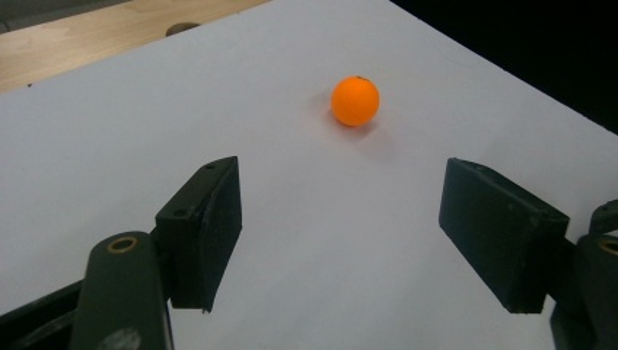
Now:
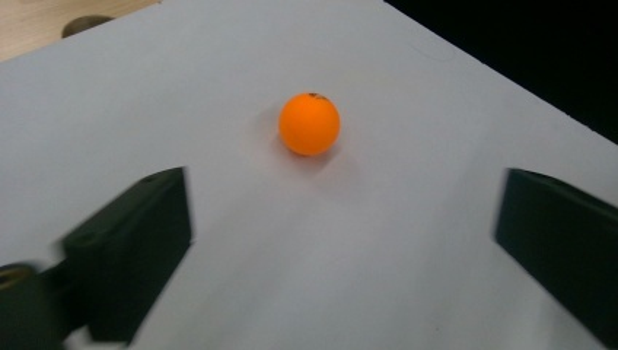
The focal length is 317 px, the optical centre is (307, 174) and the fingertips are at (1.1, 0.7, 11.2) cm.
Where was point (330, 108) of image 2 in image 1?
[372, 88]
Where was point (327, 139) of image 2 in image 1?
[369, 111]
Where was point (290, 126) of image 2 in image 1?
[340, 99]
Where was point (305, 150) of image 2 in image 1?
[351, 121]
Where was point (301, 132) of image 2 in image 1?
[349, 104]
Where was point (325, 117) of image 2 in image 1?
[368, 94]
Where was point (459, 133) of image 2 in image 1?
[481, 122]
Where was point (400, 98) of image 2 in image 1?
[429, 92]
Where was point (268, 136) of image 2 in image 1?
[321, 111]
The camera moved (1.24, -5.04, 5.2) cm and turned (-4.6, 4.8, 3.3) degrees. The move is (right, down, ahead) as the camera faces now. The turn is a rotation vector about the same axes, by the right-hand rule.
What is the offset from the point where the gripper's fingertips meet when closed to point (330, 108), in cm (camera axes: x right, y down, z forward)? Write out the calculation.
Match in image 1: (372, 88)
Lens distortion: small
Corrected for the turn = (372, 88) rotated by (4.6, -4.8, -3.3) degrees = (340, 58)
Parallax in y = 58 − 108 = -50 px
Pixels from centre = 58 − 174 = -116 px
Depth = (focal length × move down − pixels from centre × move ahead) ÷ parallax = (317 × (-5.04) − (-116) × 5.2) ÷ (-50) = (-1597.68 − (-603.2)) ÷ (-50) = -994.48 ÷ (-50) = 19.9 cm
Right of the camera = (x − centre x) × depth ÷ focal length = (330 − 307) × 19.9 ÷ 317 = 1.4 cm
Down from the camera = (y − centre y) × depth ÷ focal length = (108 − 174) × 19.9 ÷ 317 = -4.1 cm
Offset = (right, down, depth) − fingertips = (1.4, -4.1, 19.9) − (1.1, 0.7, 11.2) = (0.3, -4.8, 8.7) cm
If I closed now, would that point be between the fingertips? no
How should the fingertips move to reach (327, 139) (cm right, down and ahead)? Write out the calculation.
Match in image 1: (369, 111)
Lens distortion: small
Corrected for the turn = (369, 111) rotated by (4.6, -4.8, -3.3) degrees = (338, 82)
Parallax in y = 82 − 139 = -57 px
Pixels from centre = 82 − 174 = -92 px
Depth = (focal length × move down − pixels from centre × move ahead) ÷ parallax = (317 × (-5.04) − (-92) × 5.2) ÷ (-57) = (-1597.68 − (-478.4)) ÷ (-57) = -1119.28 ÷ (-57) = 19.6 cm
Right of the camera = (x − centre x) × depth ÷ focal length = (327 − 307) × 19.6 ÷ 317 = 1.2 cm
Down from the camera = (y − centre y) × depth ÷ focal length = (139 − 174) × 19.6 ÷ 317 = -2.2 cm
Offset = (right, down, depth) − fingertips = (1.2, -2.2, 19.6) − (1.1, 0.7, 11.2) = (0.1, -2.9, 8.4) cm
If I closed now, would that point be between the fingertips? no
